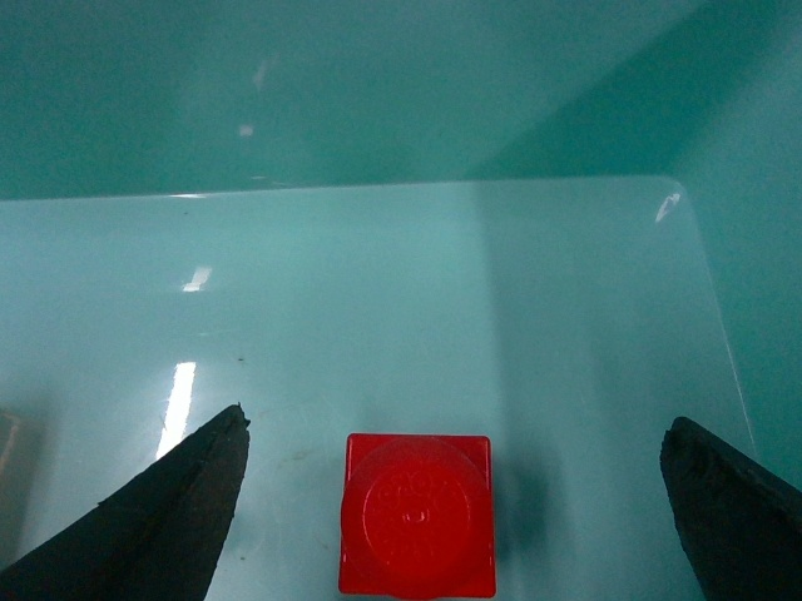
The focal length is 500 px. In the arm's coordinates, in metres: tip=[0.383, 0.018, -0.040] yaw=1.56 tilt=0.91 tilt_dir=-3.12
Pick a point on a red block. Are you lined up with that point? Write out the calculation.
Red block: pixel (416, 513)
Where the gripper would land if it went straight down: (449, 441)
Gap right in the picture ≈ -0.007 m
Gap up in the picture ≈ -0.017 m
Picture right, in the arm's axes = (cos(yaw), sin(yaw)) = (cos(1.56), sin(1.56)) = (0.011, 1.000)
Picture up, in the arm's axes = (-sin(yaw), cos(yaw)) = (-1.000, 0.011)
Move = gap right × picture right + gap up × picture up = -0.007 × (0.011, 1.000) + (-0.017) × (-1.000, 0.011) = (0.017, -0.007) m
Target = tip + move = (0.383, 0.018) + (0.017, -0.007) = (0.400, 0.011) m
Distance to move = √(0.017² + (-0.007)²) = 0.018 m
Lined up (within 0.02 m)? 0.018 < 0.02, so yes
